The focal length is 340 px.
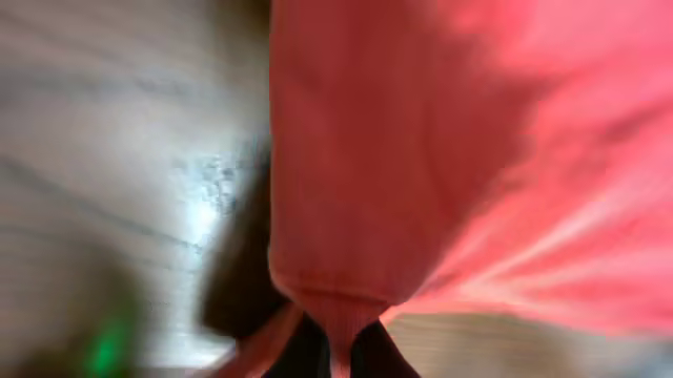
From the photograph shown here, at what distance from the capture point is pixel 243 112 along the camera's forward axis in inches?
5.19

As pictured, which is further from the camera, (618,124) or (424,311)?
(424,311)

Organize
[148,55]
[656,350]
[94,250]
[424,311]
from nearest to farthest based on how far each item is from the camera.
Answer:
1. [148,55]
2. [94,250]
3. [424,311]
4. [656,350]

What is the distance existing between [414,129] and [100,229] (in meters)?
0.138

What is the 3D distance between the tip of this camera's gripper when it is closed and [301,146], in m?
0.064

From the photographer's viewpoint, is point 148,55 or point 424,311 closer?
point 148,55

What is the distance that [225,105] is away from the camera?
0.423 feet

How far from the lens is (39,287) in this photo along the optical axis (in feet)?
0.491

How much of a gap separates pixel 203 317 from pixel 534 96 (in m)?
0.196

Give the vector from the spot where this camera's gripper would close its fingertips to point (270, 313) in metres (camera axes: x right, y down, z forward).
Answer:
(-0.037, 0.036, 0.097)

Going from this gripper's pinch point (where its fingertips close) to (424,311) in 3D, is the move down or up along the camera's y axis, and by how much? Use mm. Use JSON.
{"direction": "down", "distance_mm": 46}

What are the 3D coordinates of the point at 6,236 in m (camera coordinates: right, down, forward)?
(-0.132, 0.019, 0.135)

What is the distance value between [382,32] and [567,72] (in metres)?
0.088

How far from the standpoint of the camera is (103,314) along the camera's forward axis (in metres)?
0.166

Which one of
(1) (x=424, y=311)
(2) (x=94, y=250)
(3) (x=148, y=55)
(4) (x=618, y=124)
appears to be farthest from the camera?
(1) (x=424, y=311)

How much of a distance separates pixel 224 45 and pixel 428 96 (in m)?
0.079

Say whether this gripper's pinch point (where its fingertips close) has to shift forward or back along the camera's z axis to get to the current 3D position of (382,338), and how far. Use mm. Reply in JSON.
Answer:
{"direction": "back", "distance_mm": 29}

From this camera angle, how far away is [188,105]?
0.413ft

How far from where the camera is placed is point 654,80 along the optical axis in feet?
0.527

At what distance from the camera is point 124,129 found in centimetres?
12.5

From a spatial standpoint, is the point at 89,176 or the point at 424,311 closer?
the point at 89,176

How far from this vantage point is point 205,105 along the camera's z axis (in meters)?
0.127

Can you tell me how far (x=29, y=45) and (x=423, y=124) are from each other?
0.449 feet

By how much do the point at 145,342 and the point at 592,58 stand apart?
0.848 feet

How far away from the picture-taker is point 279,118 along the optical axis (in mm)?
131

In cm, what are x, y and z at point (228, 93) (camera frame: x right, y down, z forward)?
(-4.1, -3.6, 12.7)

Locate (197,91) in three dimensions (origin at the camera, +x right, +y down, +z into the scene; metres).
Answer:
(-0.052, -0.036, 0.124)
